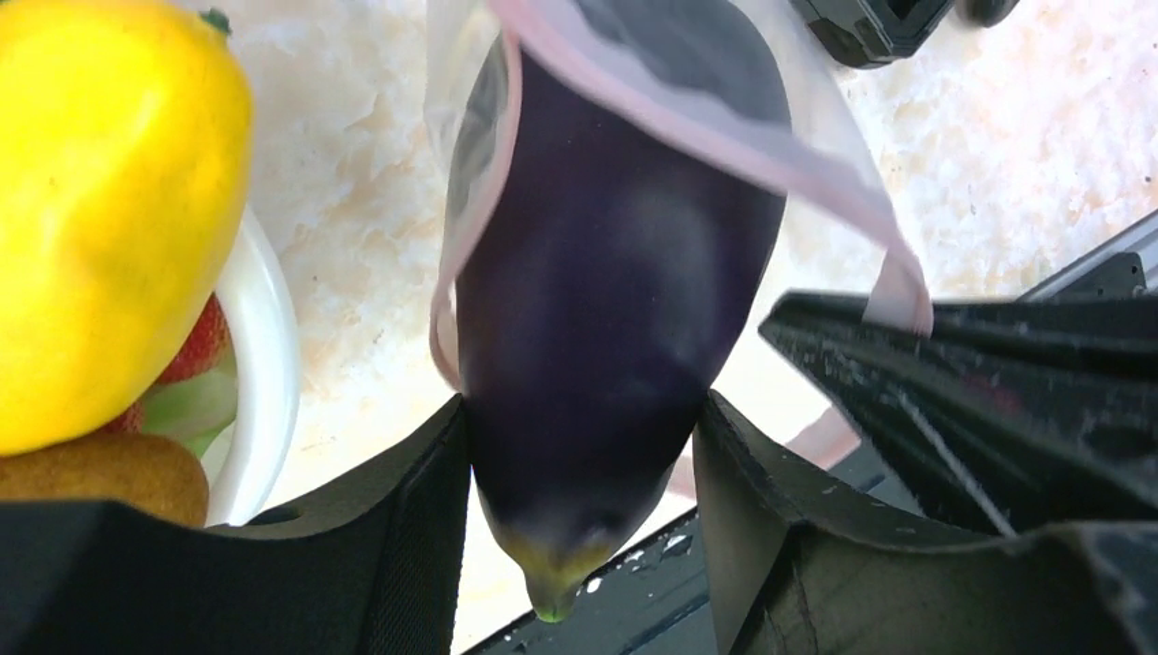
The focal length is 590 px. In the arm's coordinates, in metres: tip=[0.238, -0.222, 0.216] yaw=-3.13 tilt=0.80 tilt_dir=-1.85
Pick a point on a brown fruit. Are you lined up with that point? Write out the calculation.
Brown fruit: at (138, 470)
Spot straight below the gripper: (588, 404)
Offset right in the image ≈ -0.111 m
Offset up in the image ≈ -0.019 m
Image right, in the arm's axes = (cos(yaw), sin(yaw)) = (cos(-3.13), sin(-3.13)) = (-1.000, -0.012)
Image up, in the arm's axes = (-sin(yaw), cos(yaw)) = (0.012, -1.000)
Move = offset right · image right + offset up · image up = -0.111 · (-1.000, -0.012) + (-0.019) · (0.012, -1.000) = (0.111, 0.020) m
Target = tip + move = (0.238, -0.222) + (0.111, 0.020) = (0.349, -0.202) m
Length of the move = √(0.111² + 0.020²) = 0.113 m
Lined up (within 0.02 m)? 0.113 ≥ 0.02, so no
